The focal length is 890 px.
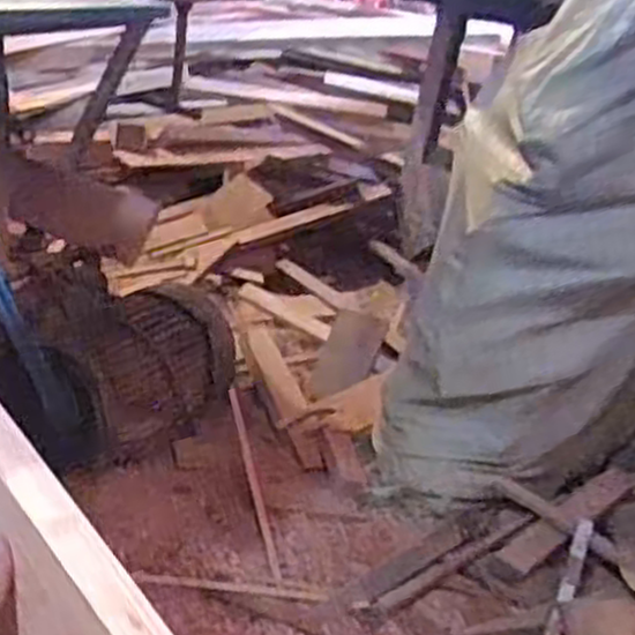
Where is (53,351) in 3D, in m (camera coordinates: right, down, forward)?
(-0.384, 0.048, 1.272)

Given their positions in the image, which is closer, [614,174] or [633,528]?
[614,174]

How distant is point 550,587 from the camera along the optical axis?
3.871ft

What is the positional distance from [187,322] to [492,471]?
1.668ft

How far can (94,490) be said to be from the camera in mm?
1258

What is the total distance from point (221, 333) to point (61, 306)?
0.258 m

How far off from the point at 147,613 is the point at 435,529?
97.1cm

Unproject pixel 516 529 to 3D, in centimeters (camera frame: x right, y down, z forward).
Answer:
(28.2, 30.5, 129.3)

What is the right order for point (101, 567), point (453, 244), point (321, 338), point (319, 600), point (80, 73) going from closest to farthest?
point (101, 567)
point (319, 600)
point (453, 244)
point (321, 338)
point (80, 73)

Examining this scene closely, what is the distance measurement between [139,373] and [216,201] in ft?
2.983

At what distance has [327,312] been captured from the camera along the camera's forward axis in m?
1.769

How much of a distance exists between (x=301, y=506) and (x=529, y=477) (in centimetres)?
33.9

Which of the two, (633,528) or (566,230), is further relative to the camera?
(633,528)

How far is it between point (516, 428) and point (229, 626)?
0.516 metres

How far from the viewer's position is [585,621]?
1.122 metres

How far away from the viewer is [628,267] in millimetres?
1250

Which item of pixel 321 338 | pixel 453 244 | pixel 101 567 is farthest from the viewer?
pixel 321 338

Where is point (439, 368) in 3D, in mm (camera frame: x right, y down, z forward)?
(173, 79, 1332)

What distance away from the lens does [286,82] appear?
2.812m

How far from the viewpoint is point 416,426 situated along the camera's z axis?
1.379m

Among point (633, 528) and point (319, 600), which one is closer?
point (319, 600)

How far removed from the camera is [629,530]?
1.402 m

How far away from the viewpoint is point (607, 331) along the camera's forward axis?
129.3cm
